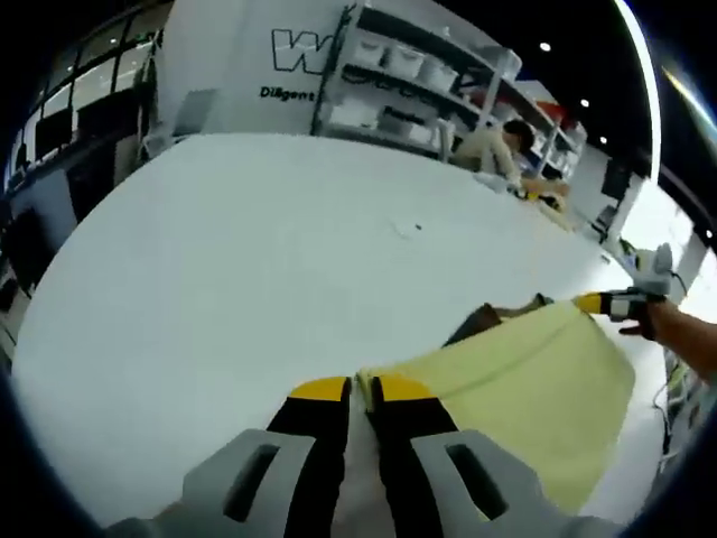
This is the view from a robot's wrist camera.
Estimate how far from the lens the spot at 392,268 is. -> 8.7 inches.
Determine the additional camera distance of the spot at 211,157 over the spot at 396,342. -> 8.4 inches.
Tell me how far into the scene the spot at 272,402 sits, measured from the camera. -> 4.1 inches.
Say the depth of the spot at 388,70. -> 52.7 inches.
